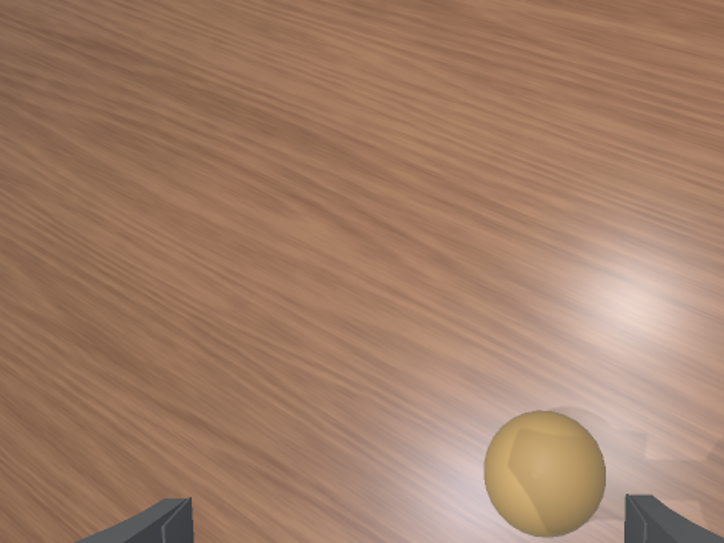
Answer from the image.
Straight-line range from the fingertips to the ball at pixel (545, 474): 16.9 cm.
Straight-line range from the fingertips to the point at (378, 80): 39.5 cm.
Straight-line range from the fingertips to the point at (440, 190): 31.3 cm.
